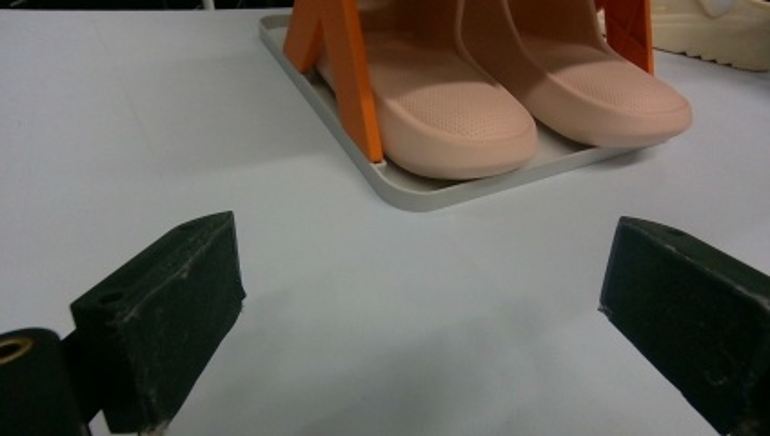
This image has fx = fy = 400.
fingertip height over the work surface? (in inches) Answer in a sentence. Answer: The tool tip's height over the work surface is 1.9 inches.
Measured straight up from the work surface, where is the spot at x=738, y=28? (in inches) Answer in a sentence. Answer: Measured up from the work surface, the spot at x=738, y=28 is at 1.4 inches.
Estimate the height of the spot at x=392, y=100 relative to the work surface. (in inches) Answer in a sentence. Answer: Measured up from the work surface, the spot at x=392, y=100 is at 1.4 inches.
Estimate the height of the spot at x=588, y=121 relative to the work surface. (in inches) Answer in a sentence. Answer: Relative to the work surface, the height of the spot at x=588, y=121 is 1.0 inches.
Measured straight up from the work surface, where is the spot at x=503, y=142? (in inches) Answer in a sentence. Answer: Relative to the work surface, the height of the spot at x=503, y=142 is 1.3 inches.
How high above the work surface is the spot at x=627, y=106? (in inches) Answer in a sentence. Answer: Relative to the work surface, the height of the spot at x=627, y=106 is 1.5 inches.
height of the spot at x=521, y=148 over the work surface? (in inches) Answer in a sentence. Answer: Measured up from the work surface, the spot at x=521, y=148 is at 1.1 inches.
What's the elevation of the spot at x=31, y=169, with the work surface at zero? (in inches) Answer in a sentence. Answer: Measured up from the work surface, the spot at x=31, y=169 is at 0.0 inches.
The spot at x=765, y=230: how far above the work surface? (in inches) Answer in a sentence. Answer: Measured up from the work surface, the spot at x=765, y=230 is at 0.0 inches.
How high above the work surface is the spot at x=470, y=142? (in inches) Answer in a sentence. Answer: Measured up from the work surface, the spot at x=470, y=142 is at 1.3 inches.
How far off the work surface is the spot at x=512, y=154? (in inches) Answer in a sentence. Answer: Measured up from the work surface, the spot at x=512, y=154 is at 1.0 inches.
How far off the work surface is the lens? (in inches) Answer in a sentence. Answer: The lens's height over the work surface is 5.2 inches.
